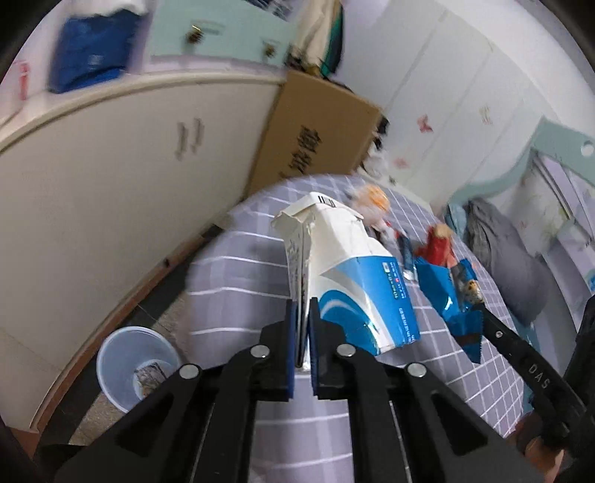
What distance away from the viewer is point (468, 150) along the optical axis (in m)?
1.19

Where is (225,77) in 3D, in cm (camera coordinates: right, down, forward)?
(-23.0, -53.8, 54.2)

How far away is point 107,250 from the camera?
488mm

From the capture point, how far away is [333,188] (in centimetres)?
35.5

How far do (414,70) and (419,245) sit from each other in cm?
148.5

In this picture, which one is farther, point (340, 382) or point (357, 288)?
point (357, 288)

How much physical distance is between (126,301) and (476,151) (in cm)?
220.0

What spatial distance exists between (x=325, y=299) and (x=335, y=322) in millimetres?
14

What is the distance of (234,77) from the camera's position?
57.6 centimetres

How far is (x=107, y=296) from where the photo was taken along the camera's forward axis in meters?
0.56

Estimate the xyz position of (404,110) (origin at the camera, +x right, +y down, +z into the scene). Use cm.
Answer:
(72.4, -95.2, 123.8)

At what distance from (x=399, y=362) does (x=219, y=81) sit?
787 mm

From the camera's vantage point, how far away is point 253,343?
0.15 meters

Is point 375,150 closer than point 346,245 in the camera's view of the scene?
No

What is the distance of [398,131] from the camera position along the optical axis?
1350 millimetres

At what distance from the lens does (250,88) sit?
0.69 metres

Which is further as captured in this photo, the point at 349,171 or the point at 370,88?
the point at 370,88

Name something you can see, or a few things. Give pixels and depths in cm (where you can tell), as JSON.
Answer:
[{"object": "translucent bin", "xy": [136, 367]}, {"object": "wrapper", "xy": [446, 293], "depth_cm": 15.6}, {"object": "cream cabinet", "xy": [111, 185], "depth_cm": 40.4}]
